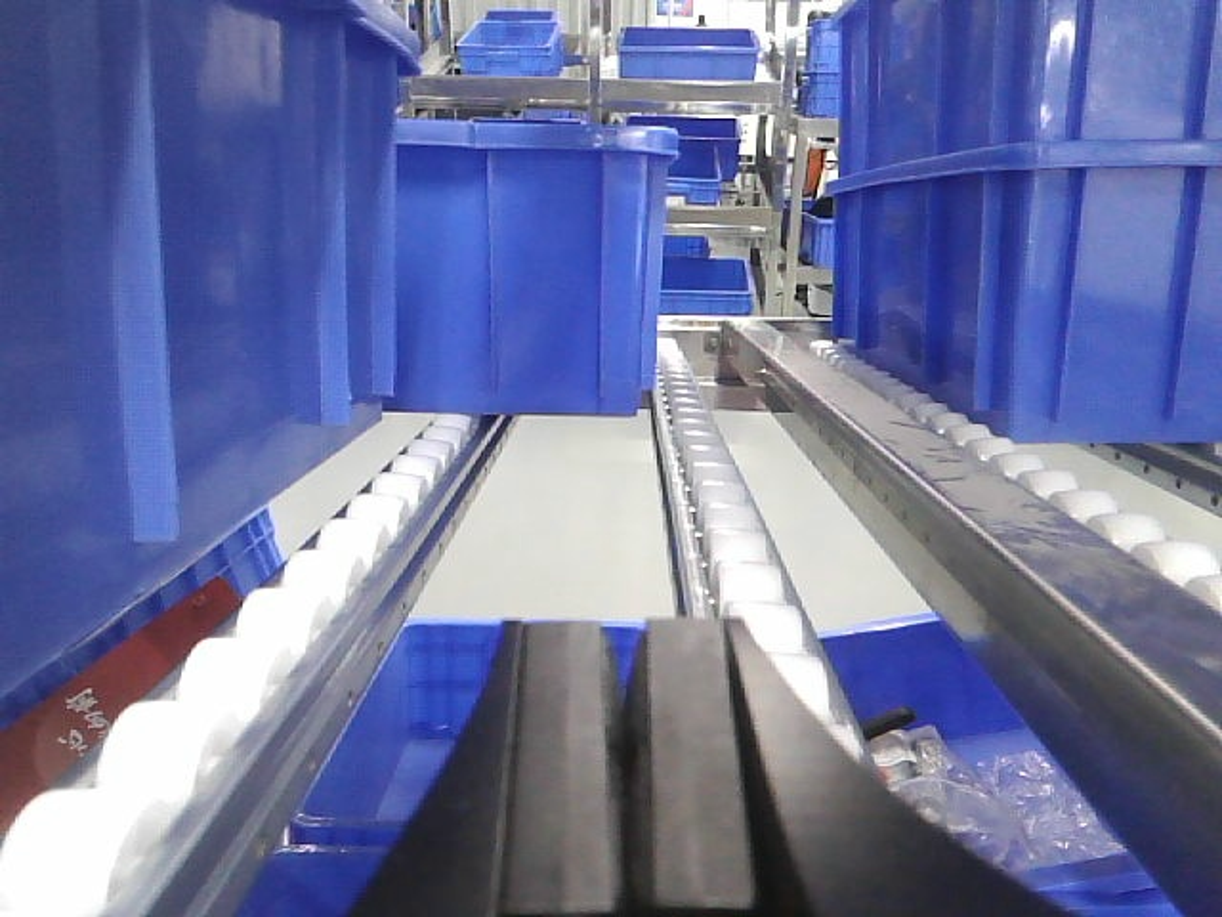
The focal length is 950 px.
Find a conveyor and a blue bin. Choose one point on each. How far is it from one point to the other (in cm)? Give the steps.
Conveyor: at (1104, 654), depth ≈ 24.9 cm
Blue bin: at (531, 276), depth ≈ 55.1 cm
Offset across the image ≈ 22.9 cm
Depth offset = 55.1 − 24.9 = 30.2 cm
Straight-line distance = √(offset across the image² + depth offset²) = √(22.9² + 30.2²) = 37.9 cm
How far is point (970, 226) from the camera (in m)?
0.604
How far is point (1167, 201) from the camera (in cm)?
53.3
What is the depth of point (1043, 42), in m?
0.518
